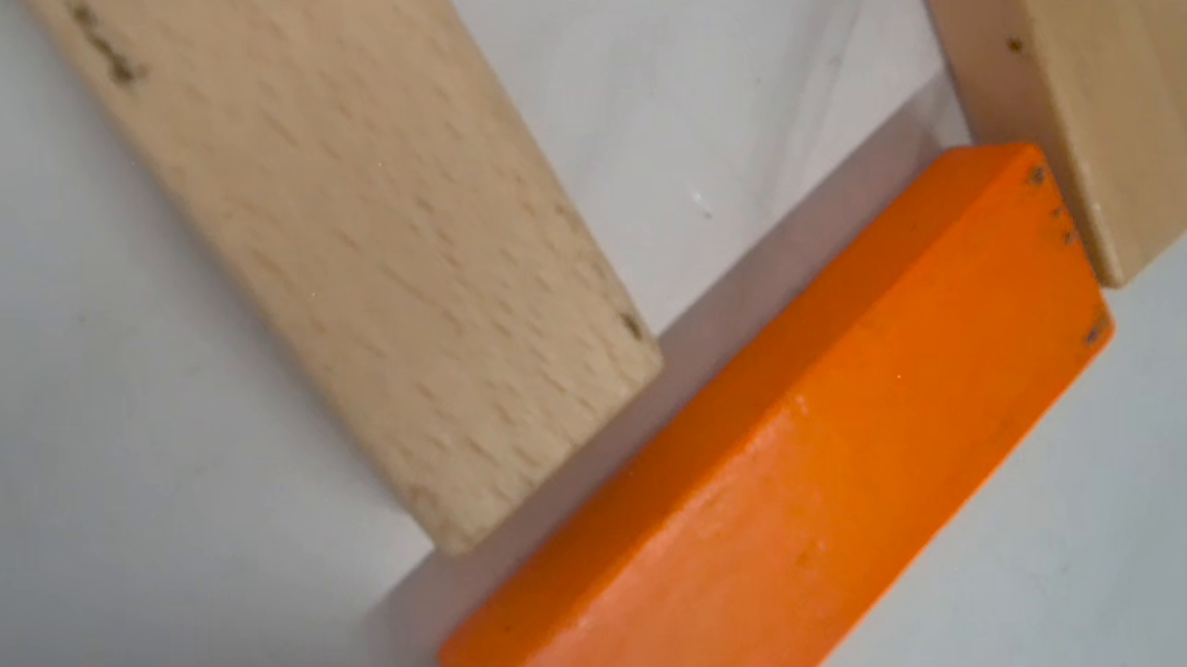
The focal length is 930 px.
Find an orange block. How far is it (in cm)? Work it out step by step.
Location: (673, 612)
Edge pixels: (702, 392), (891, 581)
Apparent size = √((891 − 702)² + (581 − 392)²) = 267 px
Physical size ≈ 3.0 cm
Depth = focal length × physical size / apparent size = 930 × 3.0 / 267 = 10.4 cm
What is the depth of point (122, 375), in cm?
8.7
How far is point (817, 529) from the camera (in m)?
0.10
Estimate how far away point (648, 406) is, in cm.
10.8
